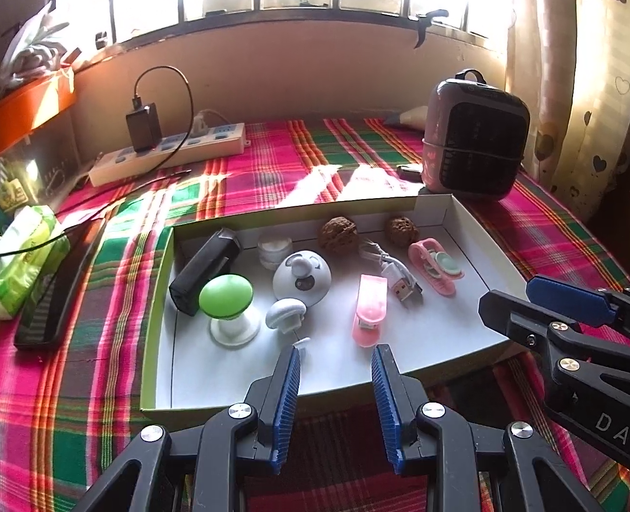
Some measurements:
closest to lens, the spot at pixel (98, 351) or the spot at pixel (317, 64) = spot at pixel (98, 351)
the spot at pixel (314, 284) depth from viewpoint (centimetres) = 18.7
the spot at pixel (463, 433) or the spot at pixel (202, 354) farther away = spot at pixel (202, 354)
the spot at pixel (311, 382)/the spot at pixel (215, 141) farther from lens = spot at pixel (215, 141)
